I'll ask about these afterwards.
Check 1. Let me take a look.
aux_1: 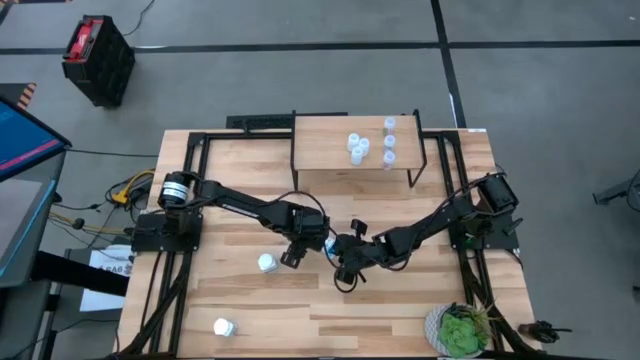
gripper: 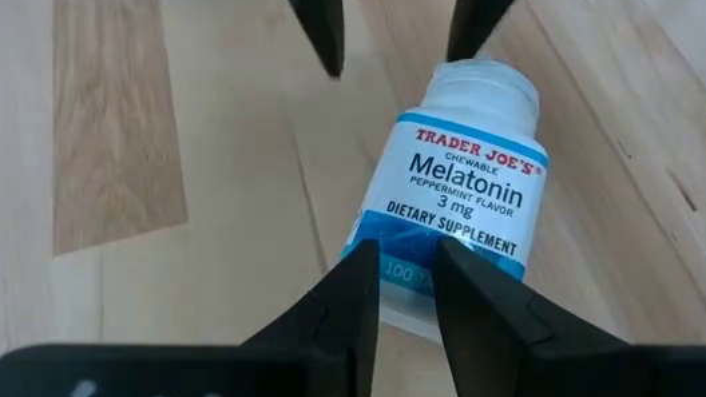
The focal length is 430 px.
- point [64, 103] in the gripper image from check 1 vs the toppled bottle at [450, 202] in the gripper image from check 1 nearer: toppled bottle at [450, 202] in the gripper image from check 1
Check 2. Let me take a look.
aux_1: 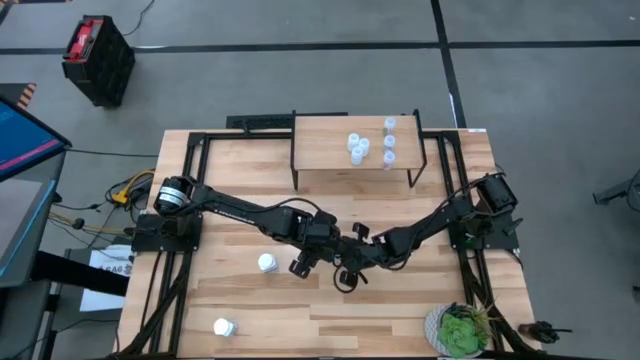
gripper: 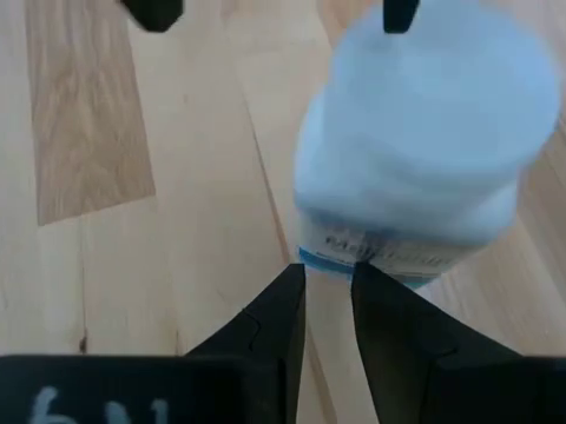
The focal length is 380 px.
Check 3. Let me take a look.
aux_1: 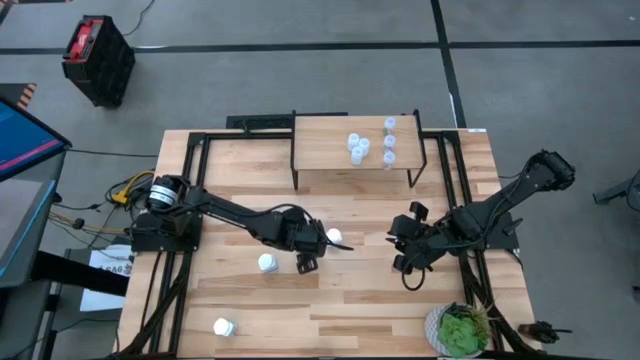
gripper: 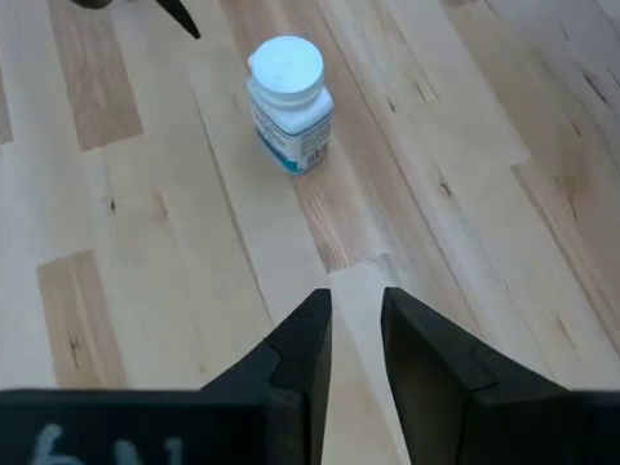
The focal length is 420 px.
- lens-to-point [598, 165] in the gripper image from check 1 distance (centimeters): 16
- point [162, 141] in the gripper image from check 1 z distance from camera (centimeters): 17
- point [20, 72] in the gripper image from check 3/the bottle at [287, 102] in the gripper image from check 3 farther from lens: point [20, 72] in the gripper image from check 3
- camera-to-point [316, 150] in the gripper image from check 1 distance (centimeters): 17
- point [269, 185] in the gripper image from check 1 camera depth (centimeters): 16
